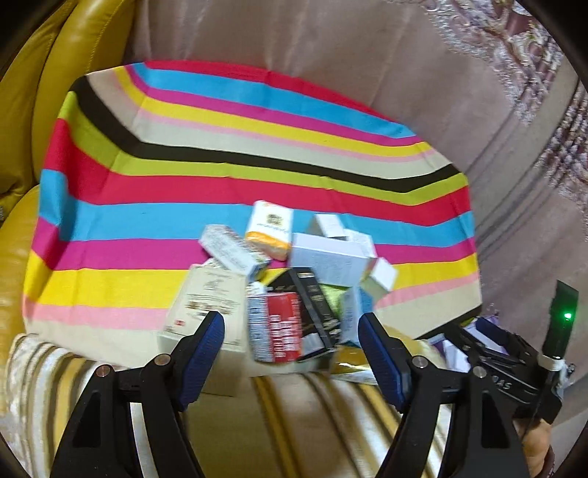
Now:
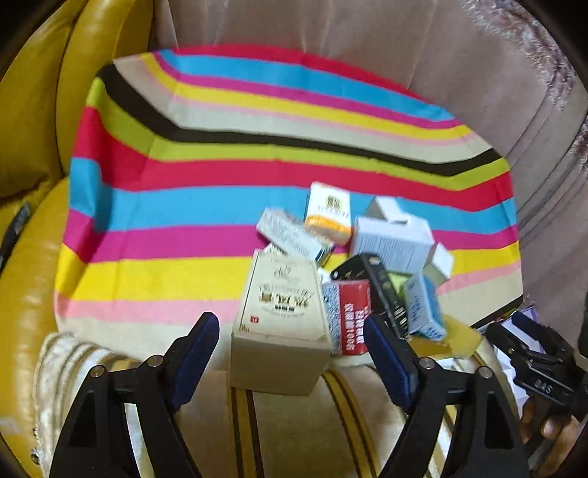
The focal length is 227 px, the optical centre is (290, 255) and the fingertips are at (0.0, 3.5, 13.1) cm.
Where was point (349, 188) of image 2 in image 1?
[295, 205]
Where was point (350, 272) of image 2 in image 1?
[284, 285]
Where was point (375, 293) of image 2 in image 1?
[303, 306]
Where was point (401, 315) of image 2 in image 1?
[333, 326]
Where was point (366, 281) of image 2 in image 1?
[293, 293]
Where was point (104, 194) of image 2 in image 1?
[69, 205]
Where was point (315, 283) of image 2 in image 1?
[242, 295]
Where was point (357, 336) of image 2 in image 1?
[285, 344]
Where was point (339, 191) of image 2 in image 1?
[282, 208]
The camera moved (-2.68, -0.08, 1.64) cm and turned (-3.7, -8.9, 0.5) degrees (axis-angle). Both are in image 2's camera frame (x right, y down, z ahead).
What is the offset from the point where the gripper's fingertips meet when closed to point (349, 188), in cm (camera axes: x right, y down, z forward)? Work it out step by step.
Same point in image 1: (295, 205)
Lens distortion: too large to triangulate
Estimated depth ≈ 32.0 cm
Right of the camera ≈ 8.8 cm
Down from the camera ≈ -9.9 cm
Offset = (right, down, depth) - fingertips = (8.8, -9.9, 32.0) - (0.0, 3.5, 13.1) = (8.8, -13.4, 18.9) cm
Would the fingertips close on that exact spot? no
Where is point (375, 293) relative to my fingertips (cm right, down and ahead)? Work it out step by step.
Same point in image 1: (303, 306)
Lens distortion: too large to triangulate
Estimated depth ≈ 17.1 cm
Right of the camera ≈ 6.9 cm
Down from the camera ≈ 3.1 cm
Offset = (right, down, depth) - fingertips = (6.9, 3.1, 17.1) - (0.0, 3.5, 13.1) = (6.9, -0.4, 4.0) cm
Would the fingertips close on that exact spot? no
